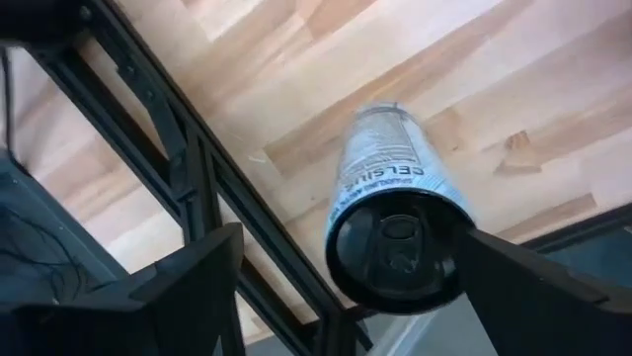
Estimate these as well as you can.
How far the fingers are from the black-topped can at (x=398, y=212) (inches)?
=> roughly 0.7 inches
